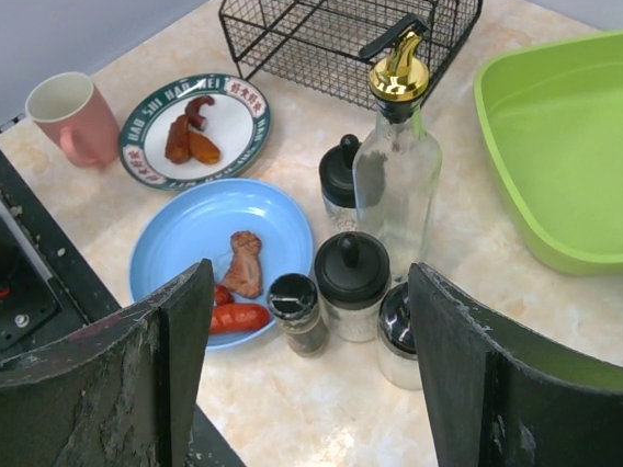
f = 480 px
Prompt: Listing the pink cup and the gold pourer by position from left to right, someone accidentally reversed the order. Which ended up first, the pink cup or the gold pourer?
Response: the gold pourer

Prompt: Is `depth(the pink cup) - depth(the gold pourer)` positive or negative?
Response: positive

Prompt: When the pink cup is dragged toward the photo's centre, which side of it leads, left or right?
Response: right

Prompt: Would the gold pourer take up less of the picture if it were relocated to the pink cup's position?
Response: yes

